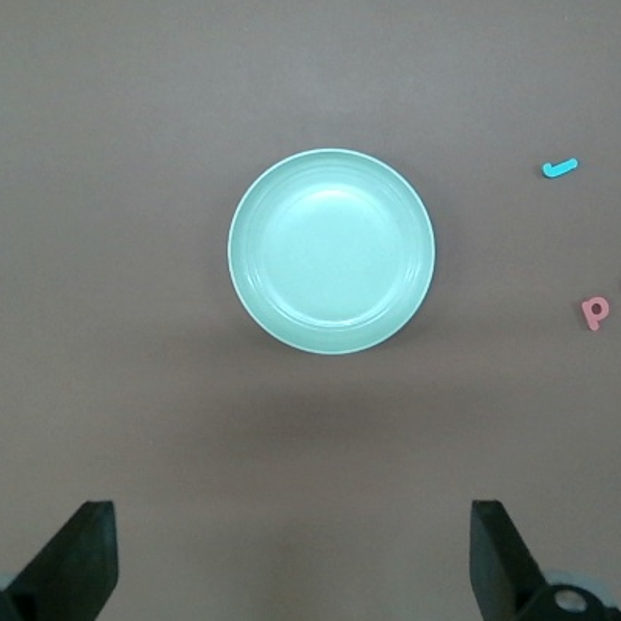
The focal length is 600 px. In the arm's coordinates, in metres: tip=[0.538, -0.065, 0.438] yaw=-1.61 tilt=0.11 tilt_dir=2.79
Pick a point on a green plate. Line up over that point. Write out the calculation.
Green plate: pixel (330, 237)
Going straight down, the gripper lands at: (337, 266)
Gap right in the picture ~ -0.006 m
Gap up in the picture ~ 0.029 m
Picture right, in the arm's axes = (cos(yaw), sin(yaw)) = (cos(-1.61), sin(-1.61)) = (-0.039, -0.999)
Picture up, in the arm's axes = (-sin(yaw), cos(yaw)) = (0.999, -0.039)
Move = gap right * picture right + gap up * picture up = -0.006 * (-0.039, -0.999) + 0.029 * (0.999, -0.039) = (0.029, 0.005) m
Target = tip + move = (0.538, -0.065) + (0.029, 0.005) = (0.567, -0.060) m
Length of the move = sqrt(0.029**2 + 0.005**2) = 0.029 m
Lined up before the move (within 0.02 m)? 0.029 >= 0.02, so no
